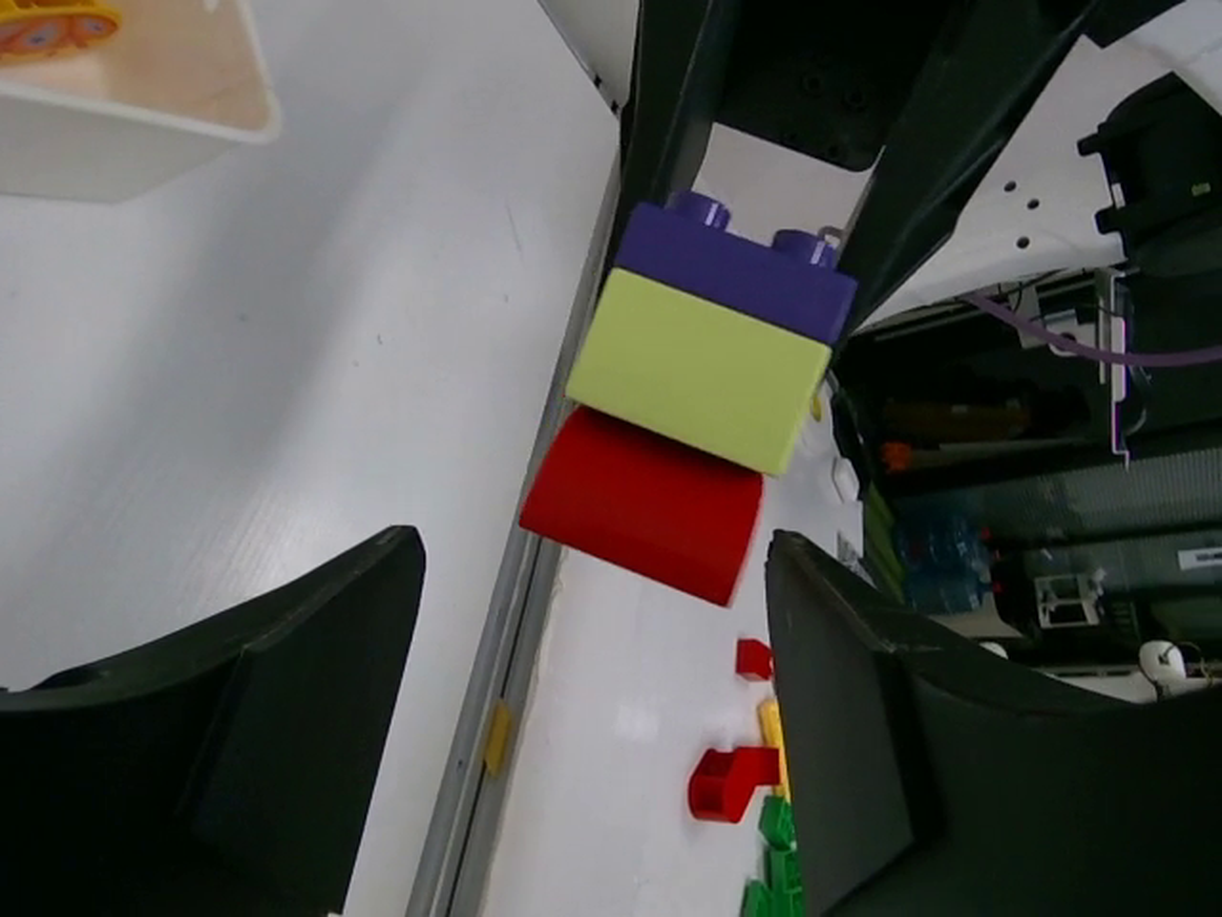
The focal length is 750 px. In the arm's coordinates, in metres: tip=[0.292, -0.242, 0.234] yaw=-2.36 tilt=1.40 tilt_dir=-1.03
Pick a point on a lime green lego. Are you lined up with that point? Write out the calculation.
Lime green lego: at (718, 381)
Spot straight below the gripper: (114, 645)
Error right in the image: about -0.023 m, after correcting for the viewing angle (in raw pixels, the point is right of the landing spot)
Error up in the image: about 0.013 m
Image right, in the arm's axes = (cos(yaw), sin(yaw)) = (cos(-2.36), sin(-2.36)) = (-0.710, -0.704)
Image up, in the arm's axes = (-sin(yaw), cos(yaw)) = (0.704, -0.710)
Move = error right * image right + error up * image up = -0.023 * (-0.710, -0.704) + 0.013 * (0.704, -0.710) = (0.025, 0.007) m
New position = tip + move = (0.292, -0.242) + (0.025, 0.007) = (0.317, -0.235) m
Length of the move = sqrt(0.025^2 + 0.007^2) = 0.026 m
Lined up (within 0.02 m)? 0.026 >= 0.02, so no
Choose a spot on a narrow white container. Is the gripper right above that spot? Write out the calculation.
Narrow white container: at (104, 123)
Spot straight below the gripper: (114, 645)
Error right in the image: about -0.070 m
Error up in the image: about 0.138 m
Image right, in the arm's axes = (cos(yaw), sin(yaw)) = (cos(-2.36), sin(-2.36)) = (-0.710, -0.704)
Image up, in the arm's axes = (-sin(yaw), cos(yaw)) = (0.704, -0.710)
Move = error right * image right + error up * image up = -0.070 * (-0.710, -0.704) + 0.138 * (0.704, -0.710) = (0.147, -0.049) m
New position = tip + move = (0.292, -0.242) + (0.147, -0.049) = (0.439, -0.291) m
Length of the move = sqrt(0.147^2 + (-0.049)^2) = 0.155 m
Lined up (within 0.02 m)? 0.155 >= 0.02, so no
